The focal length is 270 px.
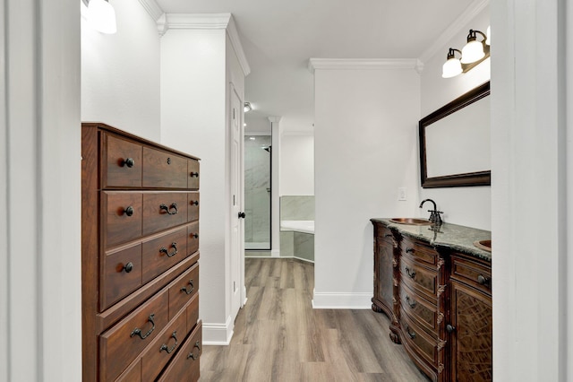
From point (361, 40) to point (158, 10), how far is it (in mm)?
1702

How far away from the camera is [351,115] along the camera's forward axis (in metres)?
2.86

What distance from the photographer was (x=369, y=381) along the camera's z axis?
1.71m

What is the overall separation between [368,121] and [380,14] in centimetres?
99

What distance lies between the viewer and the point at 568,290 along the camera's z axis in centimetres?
34

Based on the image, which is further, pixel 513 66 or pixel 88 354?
pixel 88 354

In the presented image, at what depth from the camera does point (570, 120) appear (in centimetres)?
34

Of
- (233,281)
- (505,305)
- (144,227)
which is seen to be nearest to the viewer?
(505,305)

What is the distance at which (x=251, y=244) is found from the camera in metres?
5.25

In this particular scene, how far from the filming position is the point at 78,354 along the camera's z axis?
1.58 ft

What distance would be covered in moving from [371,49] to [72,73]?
9.01 ft

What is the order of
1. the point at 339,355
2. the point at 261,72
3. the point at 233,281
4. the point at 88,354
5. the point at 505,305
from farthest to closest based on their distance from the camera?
the point at 261,72 > the point at 233,281 > the point at 339,355 > the point at 88,354 > the point at 505,305

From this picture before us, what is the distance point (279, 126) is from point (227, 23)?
3154mm

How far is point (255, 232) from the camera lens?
17.4 ft

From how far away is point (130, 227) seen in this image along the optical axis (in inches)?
36.6

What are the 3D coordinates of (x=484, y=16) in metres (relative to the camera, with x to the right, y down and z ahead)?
(1.42, -1.25, 1.95)

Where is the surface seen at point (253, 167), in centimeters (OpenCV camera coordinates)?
(-65, -48, 543)

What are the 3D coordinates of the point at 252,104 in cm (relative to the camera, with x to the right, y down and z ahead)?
(-54, -135, 423)

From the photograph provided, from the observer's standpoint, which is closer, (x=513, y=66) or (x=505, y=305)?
(x=513, y=66)

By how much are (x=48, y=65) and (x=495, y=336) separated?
918 millimetres

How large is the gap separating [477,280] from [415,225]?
3.27 feet

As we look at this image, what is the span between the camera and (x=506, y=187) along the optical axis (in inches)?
18.7

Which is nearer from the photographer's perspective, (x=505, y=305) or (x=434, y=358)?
(x=505, y=305)
